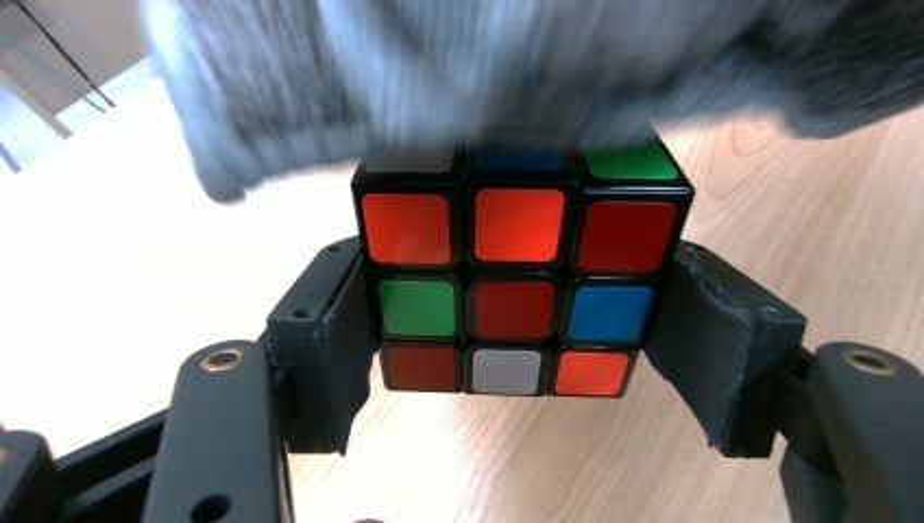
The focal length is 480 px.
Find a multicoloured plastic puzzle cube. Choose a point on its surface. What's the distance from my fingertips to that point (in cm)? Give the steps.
Where the fingertips would meet: pixel (501, 292), depth: about 11.4 cm
Multicoloured plastic puzzle cube: pixel (513, 284), depth: about 8.8 cm
Ahead = object depth - fingertip depth = 8.8 - 11.4 = -2.6 cm
Right of the fingertips: about 0.0 cm
Down from the fingertips: about -0.3 cm
Straight-line distance = sqrt(ahead^2 + right^2 + down^2) = sqrt((-2.6)^2 + 0.0^2 + (-0.3)^2) = 2.6 cm
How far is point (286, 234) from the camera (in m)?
0.262
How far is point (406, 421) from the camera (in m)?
0.182
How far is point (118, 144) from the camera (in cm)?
37.1
